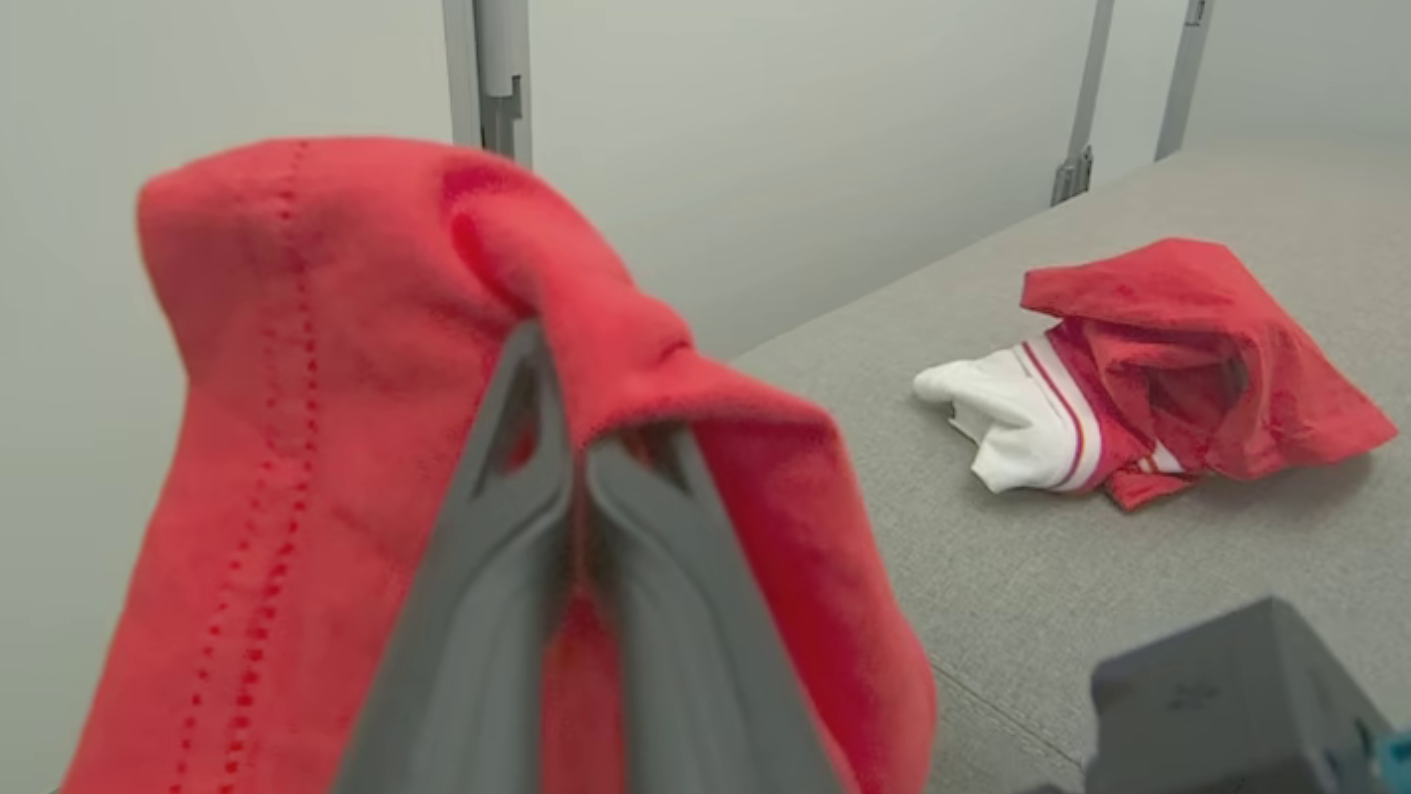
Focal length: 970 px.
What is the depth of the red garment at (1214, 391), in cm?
48.9
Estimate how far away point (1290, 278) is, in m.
0.683
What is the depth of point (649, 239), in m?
0.917
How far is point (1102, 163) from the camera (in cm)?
145.6
